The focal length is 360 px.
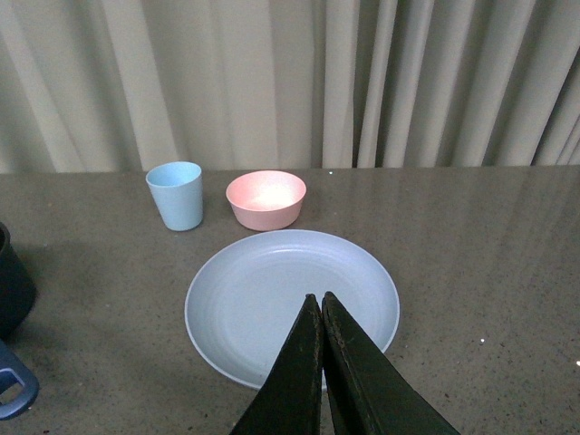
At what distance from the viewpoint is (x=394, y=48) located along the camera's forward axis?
0.575 m

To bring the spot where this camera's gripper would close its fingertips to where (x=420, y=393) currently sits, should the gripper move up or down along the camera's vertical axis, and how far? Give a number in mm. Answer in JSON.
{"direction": "down", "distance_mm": 129}

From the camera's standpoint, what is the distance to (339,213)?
0.560 m

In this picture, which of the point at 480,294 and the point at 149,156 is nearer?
the point at 480,294

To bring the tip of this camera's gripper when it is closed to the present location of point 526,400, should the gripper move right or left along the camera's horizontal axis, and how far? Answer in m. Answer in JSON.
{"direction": "right", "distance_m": 0.196}

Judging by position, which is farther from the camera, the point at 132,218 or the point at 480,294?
the point at 132,218

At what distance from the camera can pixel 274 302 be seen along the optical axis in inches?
15.72

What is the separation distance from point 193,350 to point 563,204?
60.1 centimetres

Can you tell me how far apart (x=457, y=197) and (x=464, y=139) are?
6.03 inches

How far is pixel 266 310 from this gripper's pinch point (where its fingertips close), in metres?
0.301

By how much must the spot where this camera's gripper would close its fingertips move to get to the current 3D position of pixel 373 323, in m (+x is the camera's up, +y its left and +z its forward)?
(-0.080, -0.077, 0.265)

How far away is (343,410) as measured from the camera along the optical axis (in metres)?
0.077

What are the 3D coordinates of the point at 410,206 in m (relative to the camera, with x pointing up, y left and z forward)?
(0.025, -0.191, 0.575)

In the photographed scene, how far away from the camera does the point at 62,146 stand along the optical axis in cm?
66.7

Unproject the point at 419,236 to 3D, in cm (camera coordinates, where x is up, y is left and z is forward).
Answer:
(-2.1, -18.1, 50.7)

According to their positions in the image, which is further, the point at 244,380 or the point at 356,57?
the point at 356,57

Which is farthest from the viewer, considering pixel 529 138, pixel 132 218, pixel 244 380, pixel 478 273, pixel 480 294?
pixel 529 138

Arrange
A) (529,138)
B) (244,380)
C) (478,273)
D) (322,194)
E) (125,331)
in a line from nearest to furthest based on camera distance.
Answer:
(244,380) → (125,331) → (478,273) → (322,194) → (529,138)

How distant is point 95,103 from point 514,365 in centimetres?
71.7

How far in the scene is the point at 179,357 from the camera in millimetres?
350

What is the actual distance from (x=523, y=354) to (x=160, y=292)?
38.9 cm

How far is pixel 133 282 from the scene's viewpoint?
0.438 m

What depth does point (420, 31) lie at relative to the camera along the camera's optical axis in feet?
1.759

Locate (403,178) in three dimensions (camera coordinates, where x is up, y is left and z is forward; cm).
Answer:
(7.8, -20.7, 65.8)

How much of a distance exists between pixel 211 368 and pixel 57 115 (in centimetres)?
54.9

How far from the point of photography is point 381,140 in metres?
0.679

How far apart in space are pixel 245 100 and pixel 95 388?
18.46 inches
